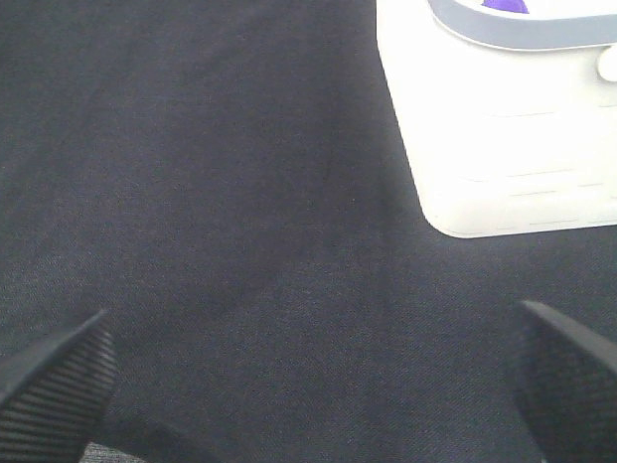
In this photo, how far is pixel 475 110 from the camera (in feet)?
0.938

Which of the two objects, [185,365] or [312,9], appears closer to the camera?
[185,365]

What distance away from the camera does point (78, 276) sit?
410mm

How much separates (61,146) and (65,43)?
0.195 m

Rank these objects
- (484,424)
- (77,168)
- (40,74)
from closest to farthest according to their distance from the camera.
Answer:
(484,424), (77,168), (40,74)

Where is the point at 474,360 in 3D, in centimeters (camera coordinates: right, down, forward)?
(11.3, 8.7, 34.3)

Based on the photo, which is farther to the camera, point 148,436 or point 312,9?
point 312,9

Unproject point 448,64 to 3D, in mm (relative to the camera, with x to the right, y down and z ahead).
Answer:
(78, -93, 274)

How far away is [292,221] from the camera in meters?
0.428

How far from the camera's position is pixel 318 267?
15.67 inches

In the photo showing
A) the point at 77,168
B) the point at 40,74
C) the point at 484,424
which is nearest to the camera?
the point at 484,424

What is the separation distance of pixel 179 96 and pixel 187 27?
139 mm

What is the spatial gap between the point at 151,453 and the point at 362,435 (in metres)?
0.135

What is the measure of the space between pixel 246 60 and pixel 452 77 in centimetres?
34.8

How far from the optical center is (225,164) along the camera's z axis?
1.555 feet

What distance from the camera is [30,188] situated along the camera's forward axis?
1.556 ft

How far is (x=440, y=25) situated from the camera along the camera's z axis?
0.263m

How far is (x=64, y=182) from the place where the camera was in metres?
0.475

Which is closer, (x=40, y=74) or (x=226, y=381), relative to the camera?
(x=226, y=381)

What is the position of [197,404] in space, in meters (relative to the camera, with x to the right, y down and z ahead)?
(-0.075, 0.117, 0.343)

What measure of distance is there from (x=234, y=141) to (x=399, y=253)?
205mm

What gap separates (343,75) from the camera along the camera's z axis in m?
0.538

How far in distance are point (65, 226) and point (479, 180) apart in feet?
1.144
